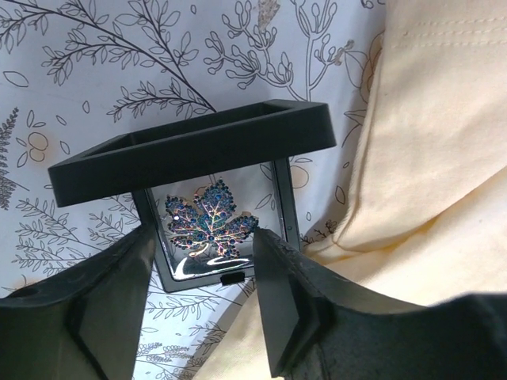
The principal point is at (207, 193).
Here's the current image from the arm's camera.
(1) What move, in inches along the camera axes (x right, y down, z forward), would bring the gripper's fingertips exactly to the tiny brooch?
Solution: (0.0, -0.2, 0.1)
